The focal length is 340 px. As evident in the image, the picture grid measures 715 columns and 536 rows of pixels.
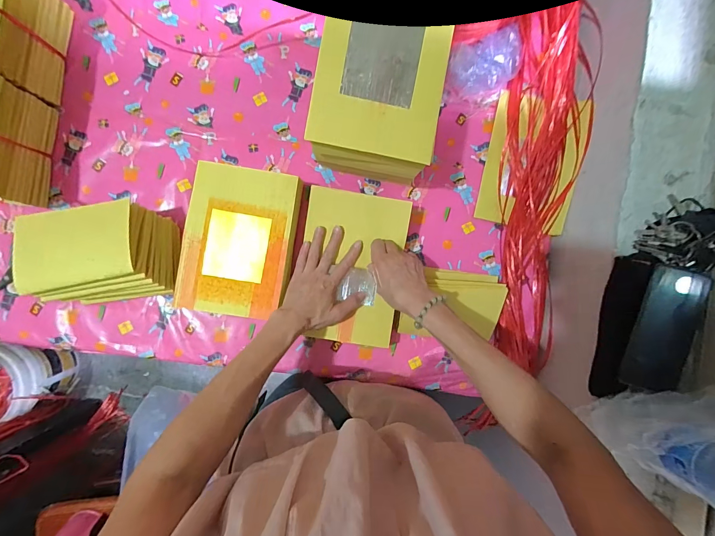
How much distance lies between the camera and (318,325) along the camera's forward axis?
48.6 centimetres

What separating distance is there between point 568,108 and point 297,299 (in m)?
0.567

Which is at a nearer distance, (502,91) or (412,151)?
(412,151)

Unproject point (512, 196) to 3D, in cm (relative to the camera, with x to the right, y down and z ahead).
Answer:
(27.9, -12.8, 60.3)

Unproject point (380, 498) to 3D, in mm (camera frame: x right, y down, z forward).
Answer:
(19, 188, 274)

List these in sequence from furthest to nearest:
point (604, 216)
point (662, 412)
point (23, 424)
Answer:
1. point (23, 424)
2. point (604, 216)
3. point (662, 412)

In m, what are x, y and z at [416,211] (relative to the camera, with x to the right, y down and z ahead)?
(0.106, -0.100, 0.598)

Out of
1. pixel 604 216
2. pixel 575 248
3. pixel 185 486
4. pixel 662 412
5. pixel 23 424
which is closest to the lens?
pixel 185 486

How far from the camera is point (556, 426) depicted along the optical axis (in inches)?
12.74

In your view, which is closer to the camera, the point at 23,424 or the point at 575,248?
the point at 575,248

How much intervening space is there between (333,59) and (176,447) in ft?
1.502

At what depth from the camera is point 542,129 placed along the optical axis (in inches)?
23.25

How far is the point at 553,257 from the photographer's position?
61.8 centimetres

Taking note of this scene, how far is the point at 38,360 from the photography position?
107.9 centimetres

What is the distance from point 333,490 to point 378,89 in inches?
16.78

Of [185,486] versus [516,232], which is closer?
[185,486]

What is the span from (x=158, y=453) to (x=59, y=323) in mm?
416

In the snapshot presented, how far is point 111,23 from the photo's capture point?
558 millimetres

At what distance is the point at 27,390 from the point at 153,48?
1.109 meters

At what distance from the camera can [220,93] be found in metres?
0.573

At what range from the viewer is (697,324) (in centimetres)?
44.9

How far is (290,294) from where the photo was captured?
511 mm

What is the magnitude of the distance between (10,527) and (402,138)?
1.787m
